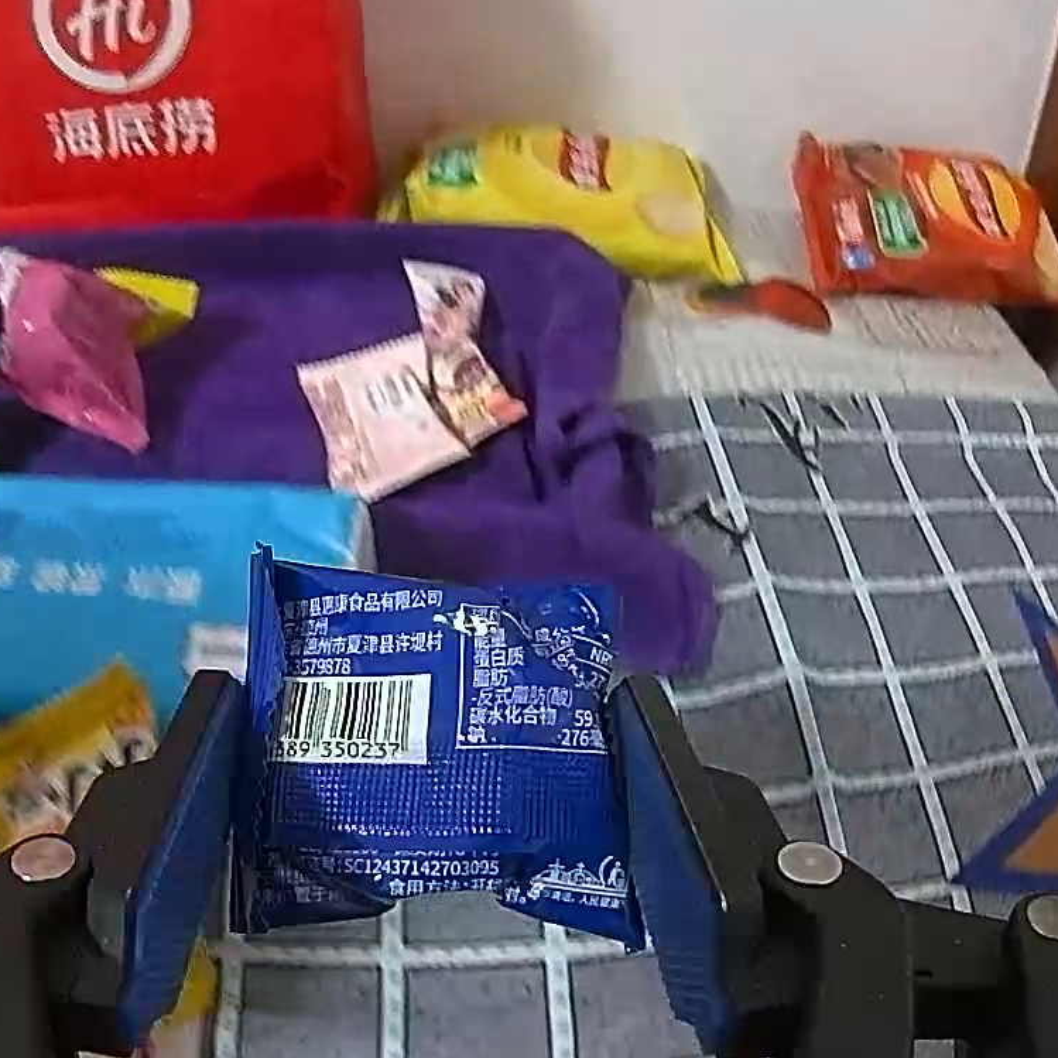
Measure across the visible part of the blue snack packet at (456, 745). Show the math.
Actual size ≈ 4.6 cm
Opposite edges: (251, 739), (610, 751)
Size in the image = √((610 − 251)² + (751 − 739)²) = 359 px
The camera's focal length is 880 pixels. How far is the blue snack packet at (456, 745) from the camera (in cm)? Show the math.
Distance = focal length × actual size ÷ size in the image = 880 × 4.6 ÷ 359 = 11.3 cm
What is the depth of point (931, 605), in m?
0.276
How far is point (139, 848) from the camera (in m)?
0.078
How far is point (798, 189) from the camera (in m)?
0.478
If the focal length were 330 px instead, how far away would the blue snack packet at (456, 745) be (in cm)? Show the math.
Distance = focal length × actual size ÷ size in the image = 330 × 4.6 ÷ 359 = 4.2 cm
